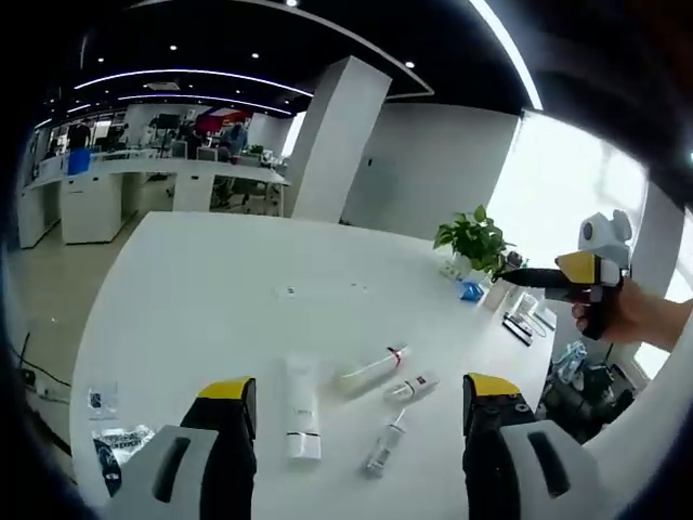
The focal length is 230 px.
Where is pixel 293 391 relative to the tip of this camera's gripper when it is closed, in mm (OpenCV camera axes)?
(-91, 123, 177)

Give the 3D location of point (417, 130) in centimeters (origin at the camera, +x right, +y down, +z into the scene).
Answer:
(86.5, -206.4, 272.2)

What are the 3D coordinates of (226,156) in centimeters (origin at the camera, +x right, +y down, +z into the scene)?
(-188.5, -171.7, 260.3)

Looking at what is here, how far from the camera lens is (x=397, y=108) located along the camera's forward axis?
2948mm

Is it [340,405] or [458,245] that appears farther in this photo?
[458,245]

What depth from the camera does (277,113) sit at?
4.78 m

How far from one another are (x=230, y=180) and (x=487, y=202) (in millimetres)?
3235

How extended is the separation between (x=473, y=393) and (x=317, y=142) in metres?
2.75

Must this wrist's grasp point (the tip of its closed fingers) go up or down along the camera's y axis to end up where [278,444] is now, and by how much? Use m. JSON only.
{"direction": "down", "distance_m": 0.163}

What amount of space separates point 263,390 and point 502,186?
270.8 cm

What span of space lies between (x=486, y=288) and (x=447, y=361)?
0.55m

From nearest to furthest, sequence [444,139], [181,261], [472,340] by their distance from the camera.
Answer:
[181,261], [472,340], [444,139]

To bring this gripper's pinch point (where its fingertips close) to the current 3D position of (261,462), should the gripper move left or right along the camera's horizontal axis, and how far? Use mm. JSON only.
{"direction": "left", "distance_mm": 111}

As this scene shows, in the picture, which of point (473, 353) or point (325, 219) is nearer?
point (473, 353)

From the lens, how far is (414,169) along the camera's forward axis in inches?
110.69

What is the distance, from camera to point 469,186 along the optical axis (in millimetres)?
2264

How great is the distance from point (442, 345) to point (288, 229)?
71.9 cm

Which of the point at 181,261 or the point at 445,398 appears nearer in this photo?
the point at 445,398

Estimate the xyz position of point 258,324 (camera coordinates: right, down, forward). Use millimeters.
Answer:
(-187, 93, 399)

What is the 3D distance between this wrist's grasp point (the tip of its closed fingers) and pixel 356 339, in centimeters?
34.3

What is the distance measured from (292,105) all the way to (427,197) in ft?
15.56

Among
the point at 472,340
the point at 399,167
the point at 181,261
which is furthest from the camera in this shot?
the point at 399,167

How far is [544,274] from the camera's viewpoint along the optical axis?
0.23 meters

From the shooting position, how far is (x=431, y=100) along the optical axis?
8.046 feet

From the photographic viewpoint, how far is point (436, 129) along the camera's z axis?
8.179 ft

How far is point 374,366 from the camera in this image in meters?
0.37

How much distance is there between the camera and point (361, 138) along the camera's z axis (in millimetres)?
2497
